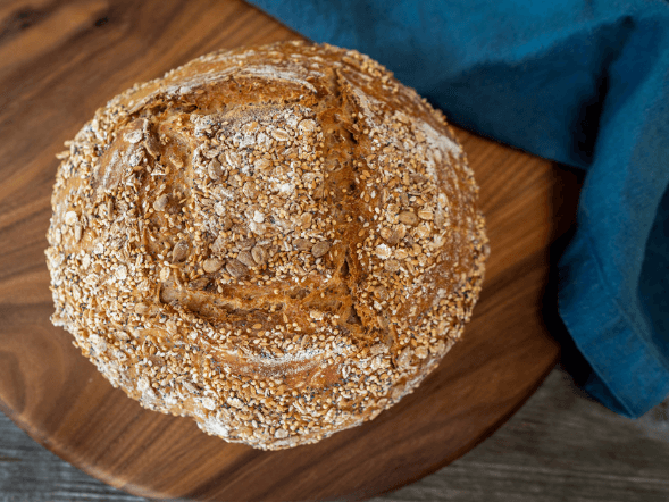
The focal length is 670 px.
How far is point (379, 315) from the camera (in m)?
0.334
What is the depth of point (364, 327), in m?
0.330
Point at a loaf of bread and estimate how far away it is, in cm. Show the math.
Location: (268, 243)
Edges: (47, 250), (483, 233)
Size in the image = √((483 − 47)² + (250 − 233)²) = 436 px
Actual size ≈ 21.5 cm
Distance = focal length × actual size ÷ size in the image = 670 × 21.5 ÷ 436 = 33.0 cm
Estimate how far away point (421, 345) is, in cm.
35.0
